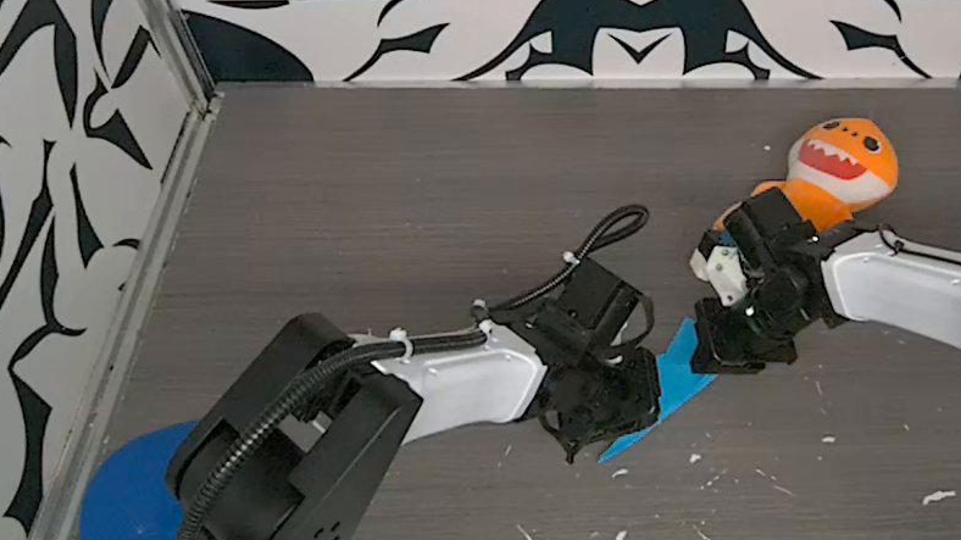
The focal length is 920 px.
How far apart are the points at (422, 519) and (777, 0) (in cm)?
75.0
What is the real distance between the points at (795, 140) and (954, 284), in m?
0.508
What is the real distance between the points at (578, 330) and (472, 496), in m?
0.246
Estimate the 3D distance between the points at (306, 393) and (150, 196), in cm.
85.5
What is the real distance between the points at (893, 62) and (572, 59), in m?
0.442
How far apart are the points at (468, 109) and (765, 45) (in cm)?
41.0
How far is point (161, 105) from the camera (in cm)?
125.8
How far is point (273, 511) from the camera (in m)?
0.477
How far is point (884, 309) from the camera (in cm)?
68.6
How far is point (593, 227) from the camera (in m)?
0.796
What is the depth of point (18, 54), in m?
0.907
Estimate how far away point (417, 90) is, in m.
1.250
